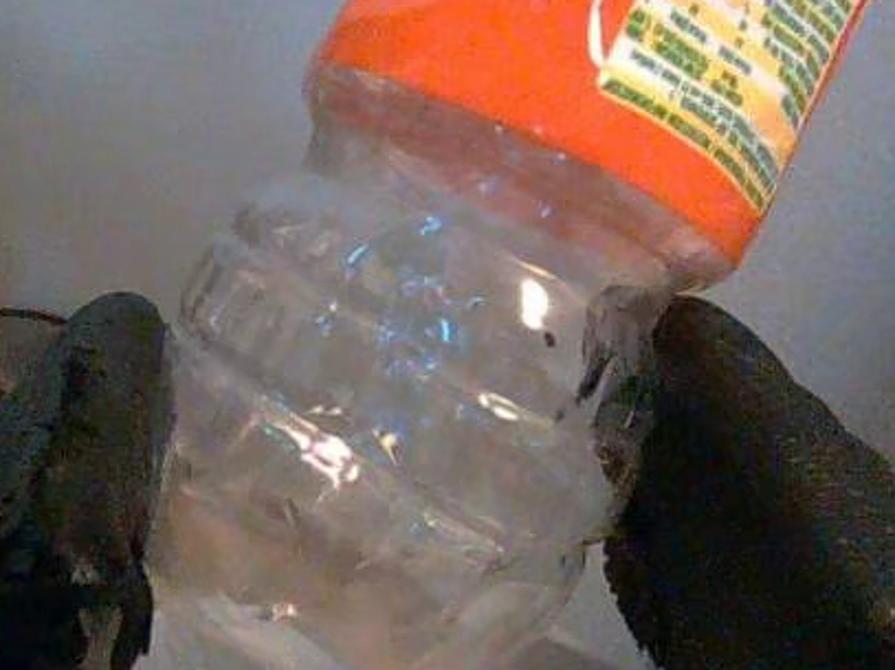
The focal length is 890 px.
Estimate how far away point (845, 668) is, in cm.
5.8
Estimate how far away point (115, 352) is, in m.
0.084
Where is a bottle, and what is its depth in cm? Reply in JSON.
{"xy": [566, 82], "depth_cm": 7.2}
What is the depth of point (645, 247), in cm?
7.8
